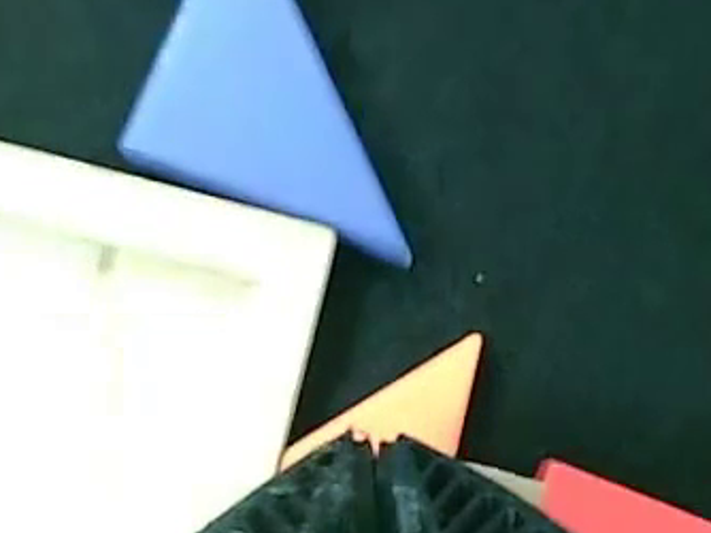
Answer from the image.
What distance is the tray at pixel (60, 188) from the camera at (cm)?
15 centimetres
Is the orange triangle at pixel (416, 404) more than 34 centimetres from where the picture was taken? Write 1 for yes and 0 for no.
0
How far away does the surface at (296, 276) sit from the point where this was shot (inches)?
6 inches
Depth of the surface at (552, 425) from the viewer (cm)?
15 centimetres
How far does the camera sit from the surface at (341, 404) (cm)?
15 centimetres
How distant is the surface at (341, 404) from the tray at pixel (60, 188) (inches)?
2 inches
